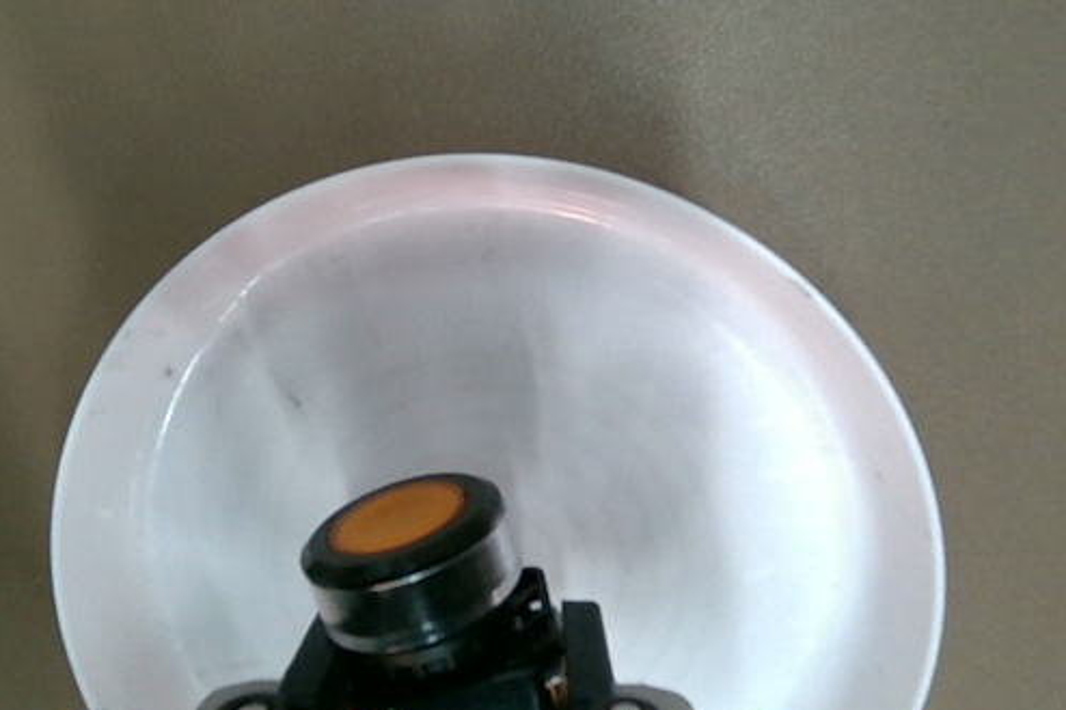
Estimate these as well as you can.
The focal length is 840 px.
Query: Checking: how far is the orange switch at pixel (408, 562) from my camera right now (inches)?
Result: Roughly 5 in.
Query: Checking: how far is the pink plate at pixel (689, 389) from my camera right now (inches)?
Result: Roughly 7 in.
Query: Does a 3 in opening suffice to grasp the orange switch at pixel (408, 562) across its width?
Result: yes
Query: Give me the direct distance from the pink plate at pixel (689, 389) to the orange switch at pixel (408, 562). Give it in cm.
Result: About 8 cm apart.
